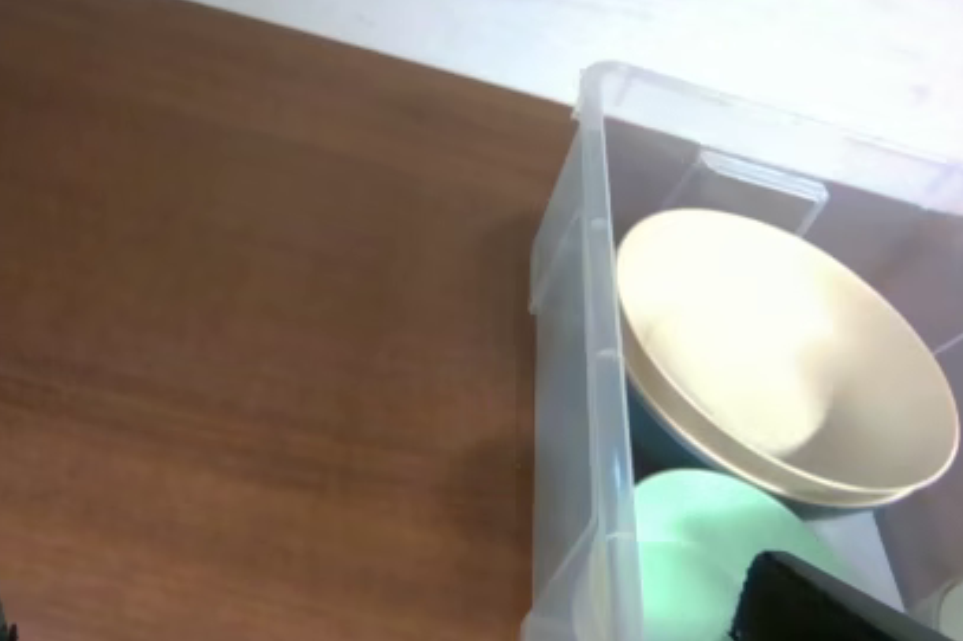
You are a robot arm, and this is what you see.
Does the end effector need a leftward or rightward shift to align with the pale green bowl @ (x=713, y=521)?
For the pale green bowl @ (x=713, y=521), it's right.
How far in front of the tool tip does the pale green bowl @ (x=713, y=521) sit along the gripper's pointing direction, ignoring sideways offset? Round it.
Looks like 0.22 metres.
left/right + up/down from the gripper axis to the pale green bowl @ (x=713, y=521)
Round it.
Shift 0.16 metres right and 0.17 metres down.
